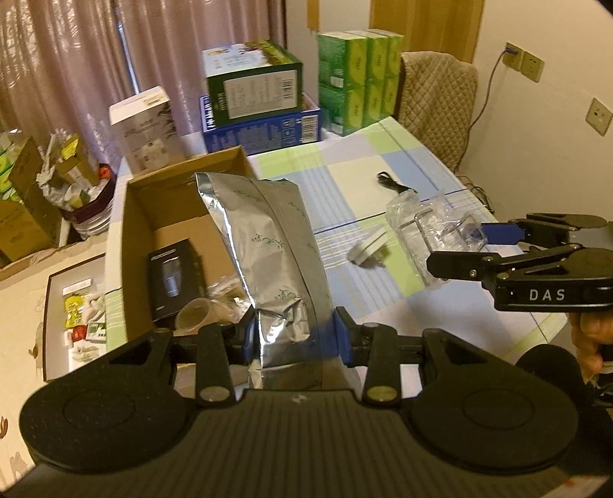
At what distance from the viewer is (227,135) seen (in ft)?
1.95

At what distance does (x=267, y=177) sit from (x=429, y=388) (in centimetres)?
58.7

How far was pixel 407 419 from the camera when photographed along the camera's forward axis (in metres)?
0.05

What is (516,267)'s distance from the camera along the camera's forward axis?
0.13m

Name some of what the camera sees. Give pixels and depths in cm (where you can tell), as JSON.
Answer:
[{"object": "clear cup", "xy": [195, 315]}, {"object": "black packet", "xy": [168, 276], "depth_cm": 39.9}, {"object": "checked tablecloth", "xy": [383, 153], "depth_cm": 67.0}, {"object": "open cardboard box", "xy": [122, 213], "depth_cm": 36.6}, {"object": "small white block", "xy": [369, 247], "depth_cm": 43.1}, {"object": "padded chair", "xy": [436, 103], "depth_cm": 86.0}]

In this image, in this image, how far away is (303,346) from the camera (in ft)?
0.39

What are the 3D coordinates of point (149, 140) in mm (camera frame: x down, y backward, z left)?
(-222, -533, 322)

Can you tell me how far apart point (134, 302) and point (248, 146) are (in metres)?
0.45

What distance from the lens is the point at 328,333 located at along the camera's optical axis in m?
0.13

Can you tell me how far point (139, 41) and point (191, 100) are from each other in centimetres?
48.4

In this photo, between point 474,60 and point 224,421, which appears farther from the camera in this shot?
point 474,60

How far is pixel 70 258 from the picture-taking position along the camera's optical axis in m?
0.79

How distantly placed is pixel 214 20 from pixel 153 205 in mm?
1250

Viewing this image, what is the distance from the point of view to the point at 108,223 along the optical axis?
1005 mm

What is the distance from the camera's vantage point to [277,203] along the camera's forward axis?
0.15 metres

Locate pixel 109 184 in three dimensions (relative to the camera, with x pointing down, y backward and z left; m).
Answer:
(-0.243, -0.986, 0.788)

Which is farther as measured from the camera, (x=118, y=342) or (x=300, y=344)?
(x=118, y=342)

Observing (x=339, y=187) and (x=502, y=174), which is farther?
(x=502, y=174)
